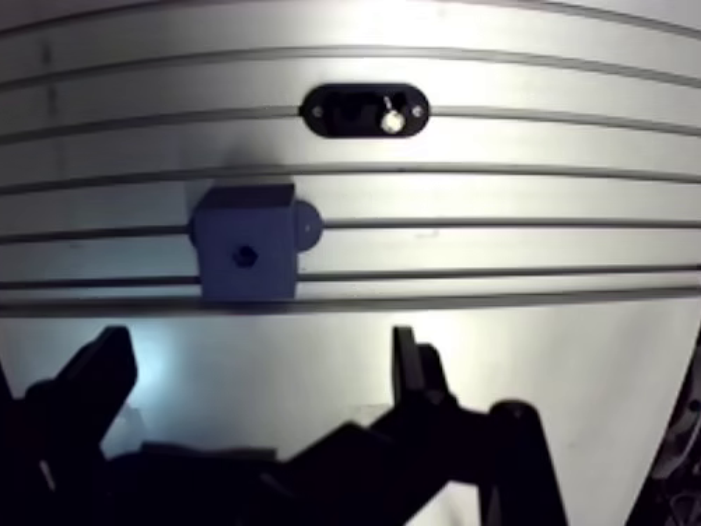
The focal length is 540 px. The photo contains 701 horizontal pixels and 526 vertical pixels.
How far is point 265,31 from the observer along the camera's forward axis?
404mm

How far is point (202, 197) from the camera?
45.5cm

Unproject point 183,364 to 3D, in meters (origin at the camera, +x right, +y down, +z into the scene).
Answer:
(-0.164, 0.099, 0.504)

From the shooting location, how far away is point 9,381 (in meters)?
0.499

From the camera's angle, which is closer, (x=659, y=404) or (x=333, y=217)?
(x=333, y=217)

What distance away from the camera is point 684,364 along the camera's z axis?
0.539 meters

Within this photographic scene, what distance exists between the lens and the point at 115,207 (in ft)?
1.485

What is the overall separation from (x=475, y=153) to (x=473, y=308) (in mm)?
146

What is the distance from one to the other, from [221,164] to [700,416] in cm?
62.9

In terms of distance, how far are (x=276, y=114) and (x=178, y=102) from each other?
0.278ft

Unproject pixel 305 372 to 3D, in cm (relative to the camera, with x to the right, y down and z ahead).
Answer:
(-4.4, 10.7, 51.6)

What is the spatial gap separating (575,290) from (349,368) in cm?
24.1

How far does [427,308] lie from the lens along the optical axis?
49.7cm

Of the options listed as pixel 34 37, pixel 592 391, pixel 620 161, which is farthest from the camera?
pixel 592 391

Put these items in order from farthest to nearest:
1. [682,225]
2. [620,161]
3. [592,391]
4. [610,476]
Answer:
[610,476] → [592,391] → [682,225] → [620,161]

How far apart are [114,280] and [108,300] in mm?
21

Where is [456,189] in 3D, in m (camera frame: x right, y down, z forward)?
(0.093, -0.065, 0.464)

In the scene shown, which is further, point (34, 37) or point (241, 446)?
point (241, 446)

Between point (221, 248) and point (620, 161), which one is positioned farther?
point (620, 161)

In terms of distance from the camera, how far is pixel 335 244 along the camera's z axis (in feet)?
1.569

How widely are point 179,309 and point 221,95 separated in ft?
0.664

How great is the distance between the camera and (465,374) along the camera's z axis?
522 mm

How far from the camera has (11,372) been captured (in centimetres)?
49.6
